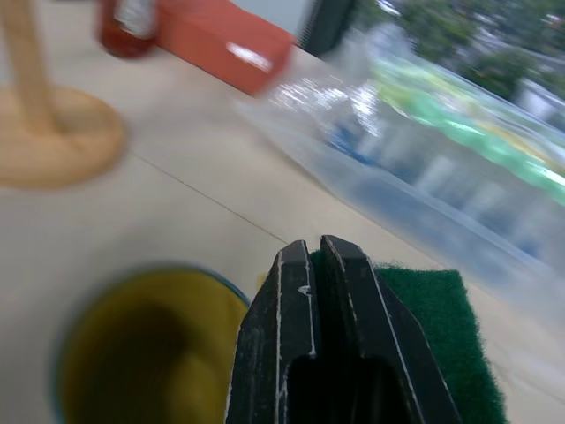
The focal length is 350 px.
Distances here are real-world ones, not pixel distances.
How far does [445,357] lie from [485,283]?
31.1 cm

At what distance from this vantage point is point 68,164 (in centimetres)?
27.3

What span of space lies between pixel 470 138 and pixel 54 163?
0.346 metres

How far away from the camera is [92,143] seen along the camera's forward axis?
0.958 feet

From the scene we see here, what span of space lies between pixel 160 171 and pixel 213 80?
0.171 m

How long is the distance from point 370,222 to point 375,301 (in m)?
0.299

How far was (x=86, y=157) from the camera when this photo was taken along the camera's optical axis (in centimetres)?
28.2

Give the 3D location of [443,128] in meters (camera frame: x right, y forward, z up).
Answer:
(0.146, 0.305, 0.073)

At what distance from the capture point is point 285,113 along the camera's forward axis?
0.348 meters

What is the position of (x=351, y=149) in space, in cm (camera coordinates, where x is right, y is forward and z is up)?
(7.4, 34.7, 6.2)

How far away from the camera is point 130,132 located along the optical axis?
1.070 ft

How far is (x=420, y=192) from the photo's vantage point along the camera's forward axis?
1.113 ft

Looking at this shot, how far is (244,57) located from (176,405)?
0.362 meters

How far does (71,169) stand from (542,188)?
1.292ft

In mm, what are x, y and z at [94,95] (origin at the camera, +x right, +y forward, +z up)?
(-182, 341, 115)

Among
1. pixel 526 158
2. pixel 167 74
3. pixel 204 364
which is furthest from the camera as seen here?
pixel 167 74

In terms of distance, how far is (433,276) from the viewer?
10.5 cm

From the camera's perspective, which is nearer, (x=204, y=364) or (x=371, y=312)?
(x=371, y=312)

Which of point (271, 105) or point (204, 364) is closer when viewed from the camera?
point (204, 364)

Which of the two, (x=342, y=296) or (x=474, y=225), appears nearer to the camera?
(x=342, y=296)

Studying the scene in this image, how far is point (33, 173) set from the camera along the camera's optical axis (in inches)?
10.27

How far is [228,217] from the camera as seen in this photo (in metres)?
0.304

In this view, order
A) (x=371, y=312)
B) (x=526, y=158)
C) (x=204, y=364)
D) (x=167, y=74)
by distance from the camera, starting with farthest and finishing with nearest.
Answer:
(x=167, y=74) → (x=526, y=158) → (x=204, y=364) → (x=371, y=312)
